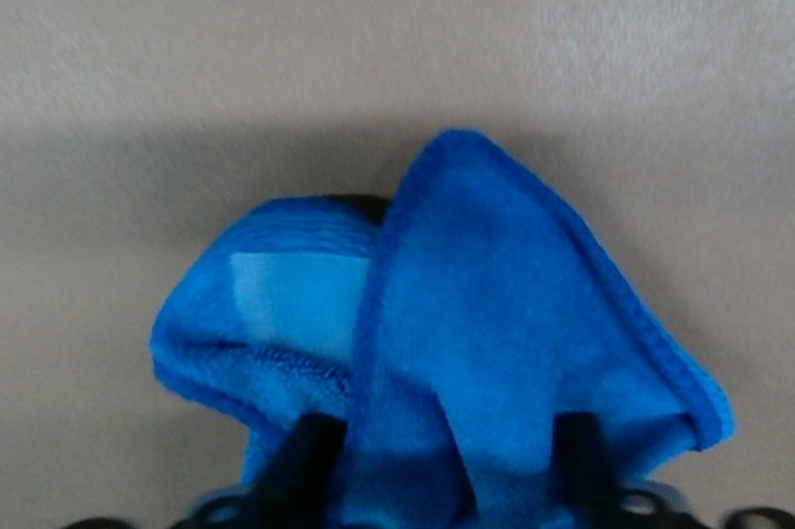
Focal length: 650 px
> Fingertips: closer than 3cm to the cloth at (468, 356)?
No
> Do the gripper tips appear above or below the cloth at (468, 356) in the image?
Below
